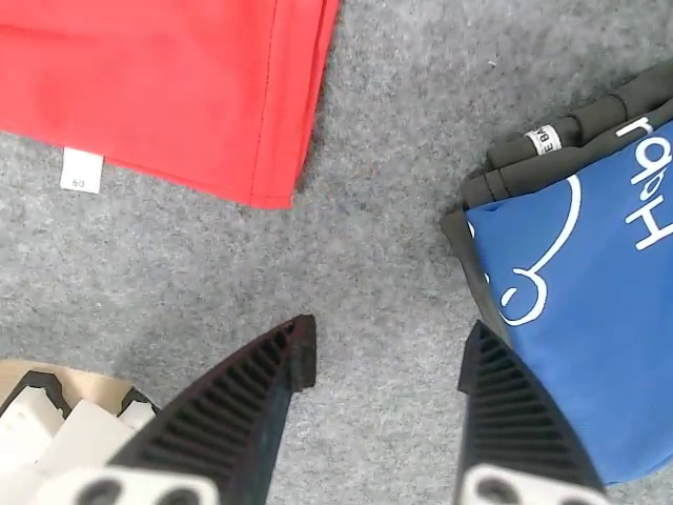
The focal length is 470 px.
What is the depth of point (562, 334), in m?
0.20
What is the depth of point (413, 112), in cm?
20.5
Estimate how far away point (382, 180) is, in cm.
21.5
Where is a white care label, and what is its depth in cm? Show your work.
Pixel: (82, 167)
Edges: (78, 191), (84, 152)
Size in the image = √((84 − 78)² + (191 − 152)²) = 39 px
Physical size ≈ 1.8 cm
Depth = focal length × physical size / size in the image = 470 × 1.8 / 39 = 21.7 cm
